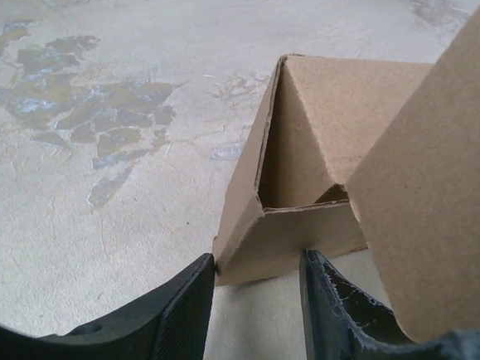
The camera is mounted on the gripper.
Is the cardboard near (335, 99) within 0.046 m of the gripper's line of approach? no
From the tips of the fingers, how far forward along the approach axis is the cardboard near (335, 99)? 0.019 m
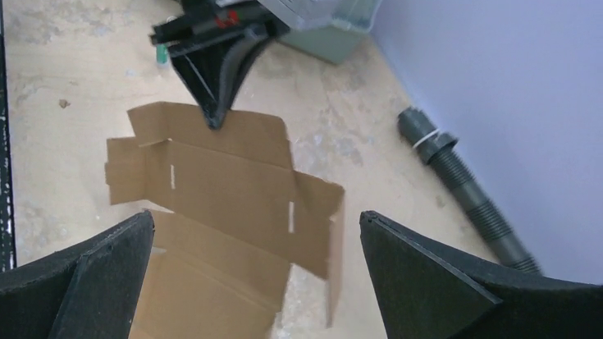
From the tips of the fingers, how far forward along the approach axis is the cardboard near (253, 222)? 0.102 m
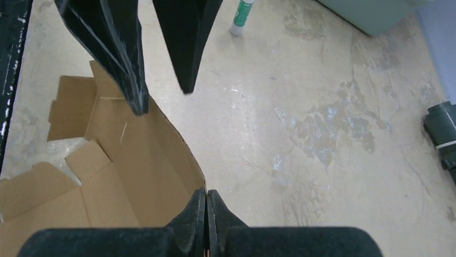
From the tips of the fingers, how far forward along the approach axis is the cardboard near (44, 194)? 0.084 m
